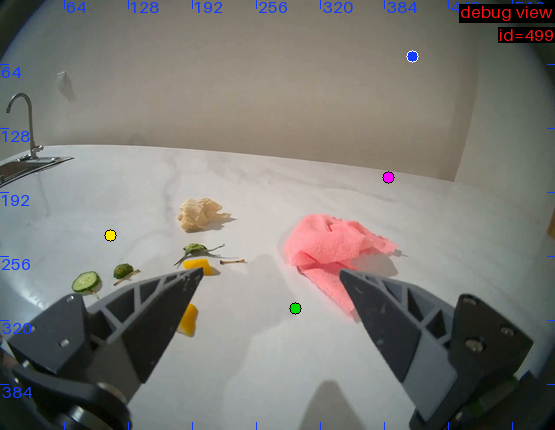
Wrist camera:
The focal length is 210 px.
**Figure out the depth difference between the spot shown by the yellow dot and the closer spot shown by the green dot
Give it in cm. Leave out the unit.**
7.4

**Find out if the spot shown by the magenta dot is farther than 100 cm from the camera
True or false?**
False

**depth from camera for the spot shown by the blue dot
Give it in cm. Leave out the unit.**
75.9

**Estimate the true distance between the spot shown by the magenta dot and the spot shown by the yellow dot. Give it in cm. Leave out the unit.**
76.4

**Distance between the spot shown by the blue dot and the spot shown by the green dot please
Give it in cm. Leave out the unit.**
111.5

